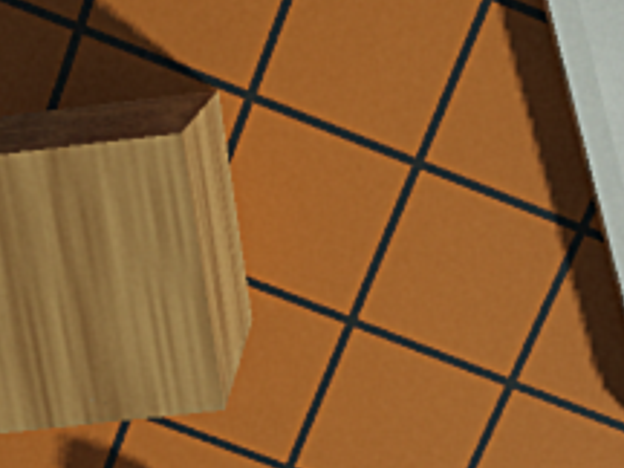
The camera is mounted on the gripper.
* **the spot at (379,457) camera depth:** 0.290 metres
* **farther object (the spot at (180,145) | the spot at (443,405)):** The spot at (443,405)
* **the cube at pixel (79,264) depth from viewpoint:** 0.228 metres
